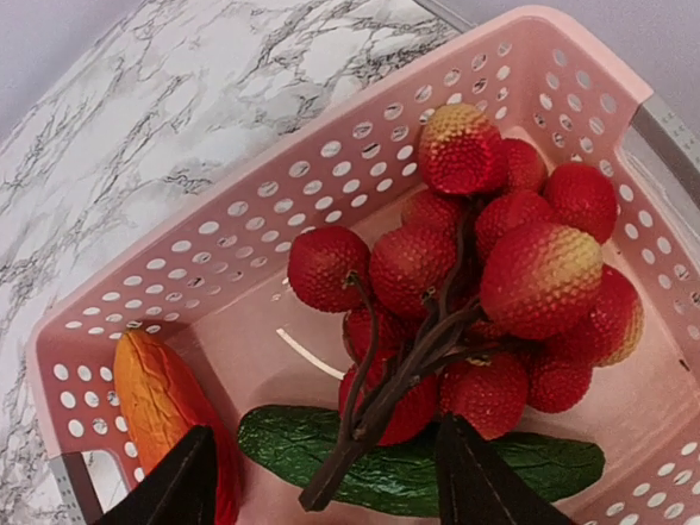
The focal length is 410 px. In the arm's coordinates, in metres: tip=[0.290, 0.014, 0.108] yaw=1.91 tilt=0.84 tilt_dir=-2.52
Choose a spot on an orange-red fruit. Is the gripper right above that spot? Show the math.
Orange-red fruit: at (541, 277)
Going straight down, the gripper lands at: (384, 411)
Offset right in the image ≈ 0.061 m
Offset up in the image ≈ 0.041 m
Image right, in the arm's axes = (cos(yaw), sin(yaw)) = (cos(1.91), sin(1.91)) = (-0.333, 0.943)
Image up, in the arm's axes = (-sin(yaw), cos(yaw)) = (-0.943, -0.333)
Move = offset right × image right + offset up × image up = 0.061 × (-0.333, 0.943) + 0.041 × (-0.943, -0.333) = (-0.059, 0.044) m
New position = tip + move = (0.290, 0.014) + (-0.059, 0.044) = (0.231, 0.058) m
Length of the move = √((-0.059)² + 0.044²) = 0.074 m
Lined up (within 0.02 m)? 0.074 ≥ 0.02, so no
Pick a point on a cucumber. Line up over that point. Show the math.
Cucumber: at (285, 438)
Going straight down, the gripper lands at: (384, 411)
Offset right in the image ≈ -0.038 m
Offset up in the image ≈ -0.010 m
Image right, in the arm's axes = (cos(yaw), sin(yaw)) = (cos(1.91), sin(1.91)) = (-0.333, 0.943)
Image up, in the arm's axes = (-sin(yaw), cos(yaw)) = (-0.943, -0.333)
Move = offset right × image right + offset up × image up = -0.038 × (-0.333, 0.943) + (-0.010) × (-0.943, -0.333) = (0.022, -0.033) m
New position = tip + move = (0.290, 0.014) + (0.022, -0.033) = (0.312, -0.019) m
Length of the move = √(0.022² + (-0.033)²) = 0.040 m
Lined up before moving (within 0.02 m)? 0.040 ≥ 0.02, so no
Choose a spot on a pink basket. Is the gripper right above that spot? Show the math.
Pink basket: at (202, 283)
Going straight down, the gripper lands at: (384, 411)
Offset right in the image ≈ -0.083 m
Offset up in the image ≈ 0.063 m
Image right, in the arm's axes = (cos(yaw), sin(yaw)) = (cos(1.91), sin(1.91)) = (-0.333, 0.943)
Image up, in the arm's axes = (-sin(yaw), cos(yaw)) = (-0.943, -0.333)
Move = offset right × image right + offset up × image up = -0.083 × (-0.333, 0.943) + 0.063 × (-0.943, -0.333) = (-0.032, -0.099) m
New position = tip + move = (0.290, 0.014) + (-0.032, -0.099) = (0.258, -0.085) m
Length of the move = √((-0.032)² + (-0.099)²) = 0.104 m
Lined up (within 0.02 m)? 0.104 ≥ 0.02, so no
